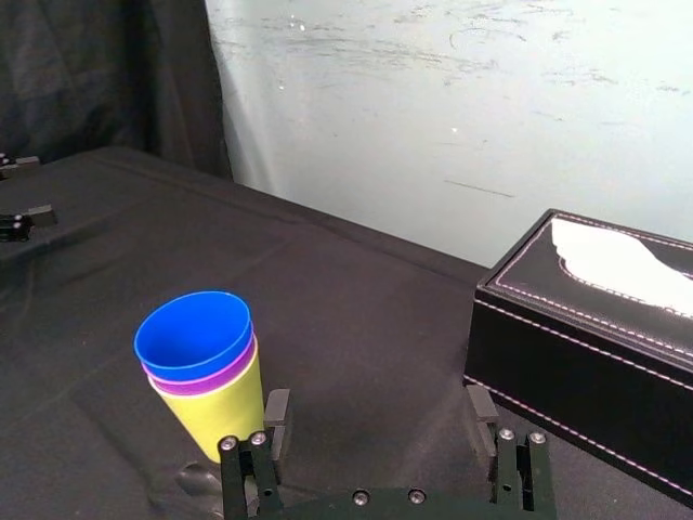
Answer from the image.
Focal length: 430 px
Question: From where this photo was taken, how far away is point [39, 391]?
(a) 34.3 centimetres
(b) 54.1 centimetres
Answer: a

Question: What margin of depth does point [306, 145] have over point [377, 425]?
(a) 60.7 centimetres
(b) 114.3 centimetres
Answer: a

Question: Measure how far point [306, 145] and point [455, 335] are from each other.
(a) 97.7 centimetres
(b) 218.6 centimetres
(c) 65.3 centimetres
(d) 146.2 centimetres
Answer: c

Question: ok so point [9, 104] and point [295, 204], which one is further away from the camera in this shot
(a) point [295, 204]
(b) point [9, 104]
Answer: b

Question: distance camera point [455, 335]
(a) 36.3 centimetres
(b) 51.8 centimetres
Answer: a

